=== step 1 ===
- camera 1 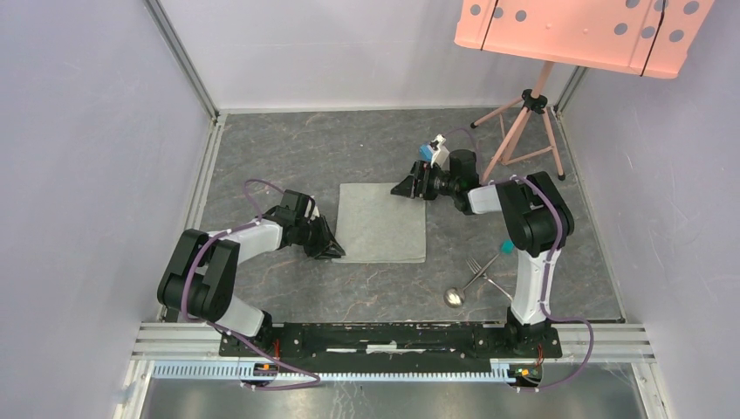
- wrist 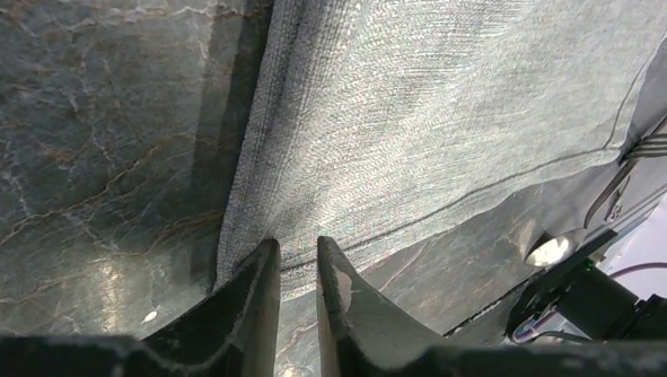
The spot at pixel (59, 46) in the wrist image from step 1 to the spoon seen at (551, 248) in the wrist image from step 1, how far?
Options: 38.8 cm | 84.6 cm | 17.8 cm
38.8 cm
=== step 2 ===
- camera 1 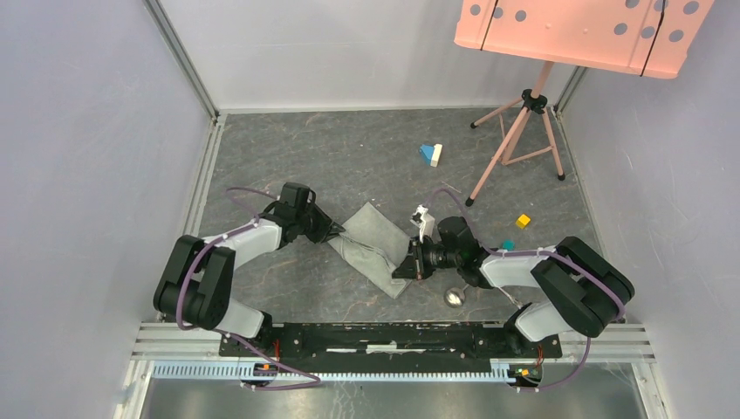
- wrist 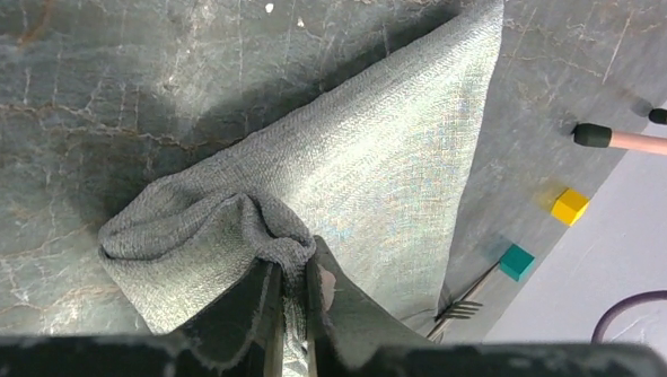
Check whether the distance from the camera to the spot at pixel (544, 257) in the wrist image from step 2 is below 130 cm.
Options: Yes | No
Yes
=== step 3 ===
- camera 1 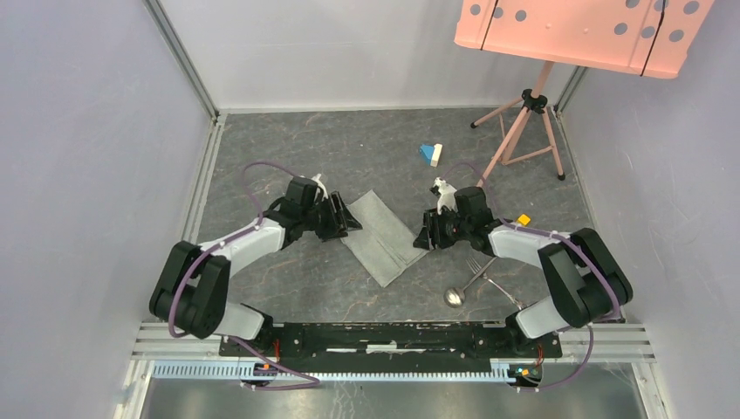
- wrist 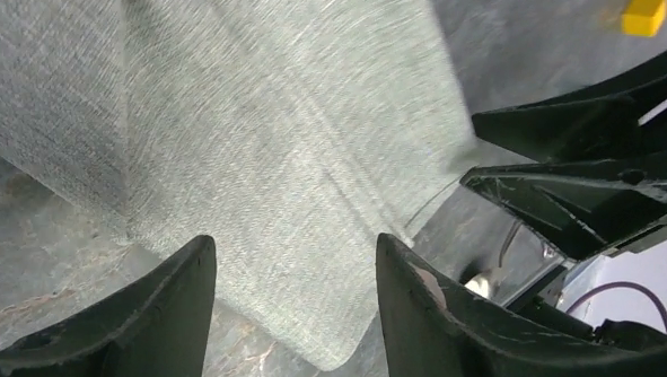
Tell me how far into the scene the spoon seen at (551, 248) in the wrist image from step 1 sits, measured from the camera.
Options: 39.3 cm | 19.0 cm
39.3 cm
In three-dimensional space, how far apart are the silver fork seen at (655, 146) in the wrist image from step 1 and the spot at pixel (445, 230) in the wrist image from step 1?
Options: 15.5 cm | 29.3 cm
29.3 cm
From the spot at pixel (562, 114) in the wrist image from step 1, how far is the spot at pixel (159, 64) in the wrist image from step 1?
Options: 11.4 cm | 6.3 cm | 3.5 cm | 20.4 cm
20.4 cm
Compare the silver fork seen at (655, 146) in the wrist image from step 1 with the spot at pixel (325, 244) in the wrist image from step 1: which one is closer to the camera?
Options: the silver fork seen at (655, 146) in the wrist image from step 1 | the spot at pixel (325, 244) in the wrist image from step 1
the spot at pixel (325, 244) in the wrist image from step 1
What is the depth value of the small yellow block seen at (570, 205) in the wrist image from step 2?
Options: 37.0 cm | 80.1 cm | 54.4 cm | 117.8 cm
54.4 cm
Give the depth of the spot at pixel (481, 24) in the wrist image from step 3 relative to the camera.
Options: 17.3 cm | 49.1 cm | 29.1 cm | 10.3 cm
29.1 cm
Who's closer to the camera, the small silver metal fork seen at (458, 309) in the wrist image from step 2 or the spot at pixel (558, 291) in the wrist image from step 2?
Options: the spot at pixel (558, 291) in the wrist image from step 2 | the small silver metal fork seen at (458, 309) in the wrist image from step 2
the small silver metal fork seen at (458, 309) in the wrist image from step 2
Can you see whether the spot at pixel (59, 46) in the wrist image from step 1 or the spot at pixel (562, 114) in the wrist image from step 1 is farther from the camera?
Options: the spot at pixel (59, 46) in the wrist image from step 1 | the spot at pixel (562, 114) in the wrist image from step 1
the spot at pixel (562, 114) in the wrist image from step 1
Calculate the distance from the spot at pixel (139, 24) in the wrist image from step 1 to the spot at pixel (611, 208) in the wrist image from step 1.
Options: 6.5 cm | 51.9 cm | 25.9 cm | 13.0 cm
51.9 cm
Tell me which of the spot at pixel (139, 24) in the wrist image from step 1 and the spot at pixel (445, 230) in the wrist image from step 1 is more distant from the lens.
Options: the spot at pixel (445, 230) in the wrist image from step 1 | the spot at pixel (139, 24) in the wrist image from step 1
the spot at pixel (445, 230) in the wrist image from step 1
